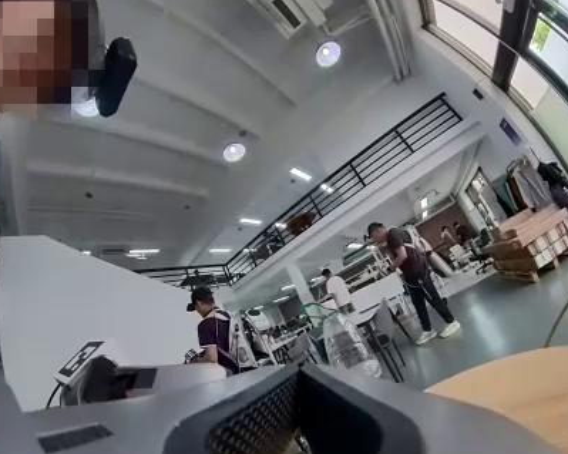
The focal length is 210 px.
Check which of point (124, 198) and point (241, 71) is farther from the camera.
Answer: Looks like point (124, 198).
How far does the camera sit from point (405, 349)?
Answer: Around 2.14 m.
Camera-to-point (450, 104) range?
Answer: About 3.24 m from the camera.
